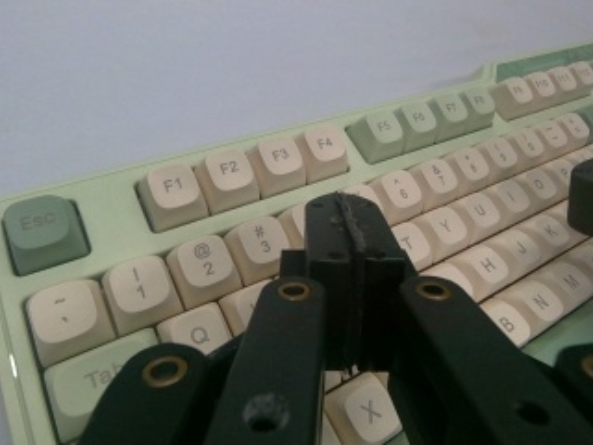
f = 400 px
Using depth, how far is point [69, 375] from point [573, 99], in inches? 10.2 inches
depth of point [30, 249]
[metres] 0.105 metres
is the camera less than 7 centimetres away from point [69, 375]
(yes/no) No
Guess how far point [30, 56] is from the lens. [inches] 7.7 inches
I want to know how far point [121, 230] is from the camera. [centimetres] 12.3 centimetres
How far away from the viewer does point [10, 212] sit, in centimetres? 10.7 centimetres
